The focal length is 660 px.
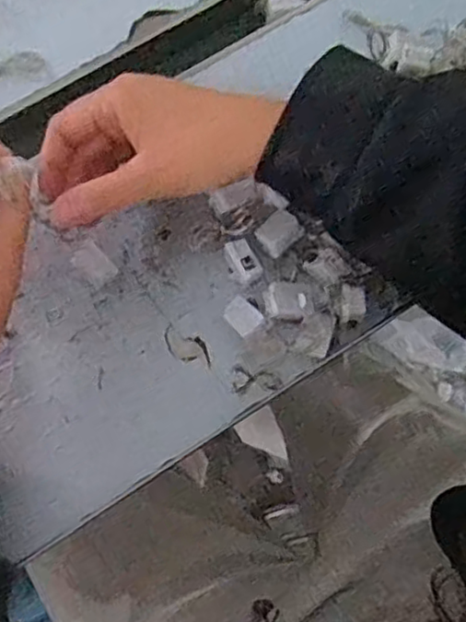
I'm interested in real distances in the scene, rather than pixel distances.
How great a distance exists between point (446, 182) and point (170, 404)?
7.87 inches

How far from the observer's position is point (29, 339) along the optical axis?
402 mm

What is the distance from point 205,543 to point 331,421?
0.497ft

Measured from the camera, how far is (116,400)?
15.55 inches

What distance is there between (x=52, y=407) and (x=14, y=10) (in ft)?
0.92

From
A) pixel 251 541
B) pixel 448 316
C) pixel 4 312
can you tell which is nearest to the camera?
pixel 4 312

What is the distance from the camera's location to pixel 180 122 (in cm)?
34.7

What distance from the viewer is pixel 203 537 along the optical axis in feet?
1.80

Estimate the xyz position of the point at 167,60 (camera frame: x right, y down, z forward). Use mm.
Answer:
(-46, -176, 462)

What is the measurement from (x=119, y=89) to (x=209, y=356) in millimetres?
160

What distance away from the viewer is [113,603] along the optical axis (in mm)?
502

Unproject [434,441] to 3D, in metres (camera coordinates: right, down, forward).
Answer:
(0.172, 0.112, 0.569)

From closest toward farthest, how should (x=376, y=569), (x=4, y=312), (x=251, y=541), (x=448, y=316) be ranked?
(x=4, y=312), (x=448, y=316), (x=376, y=569), (x=251, y=541)

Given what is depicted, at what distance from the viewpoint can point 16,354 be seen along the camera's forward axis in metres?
0.40

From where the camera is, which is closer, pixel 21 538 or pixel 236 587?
pixel 21 538

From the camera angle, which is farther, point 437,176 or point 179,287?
point 179,287

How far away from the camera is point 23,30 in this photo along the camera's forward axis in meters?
0.46

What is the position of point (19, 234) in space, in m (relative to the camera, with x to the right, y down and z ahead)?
(-0.112, -0.040, 0.343)

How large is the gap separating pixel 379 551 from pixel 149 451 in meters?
0.21

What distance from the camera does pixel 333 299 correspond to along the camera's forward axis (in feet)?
1.27

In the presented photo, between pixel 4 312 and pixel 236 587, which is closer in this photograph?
pixel 4 312

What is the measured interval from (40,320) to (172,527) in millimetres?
235

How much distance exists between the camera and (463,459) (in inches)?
22.21
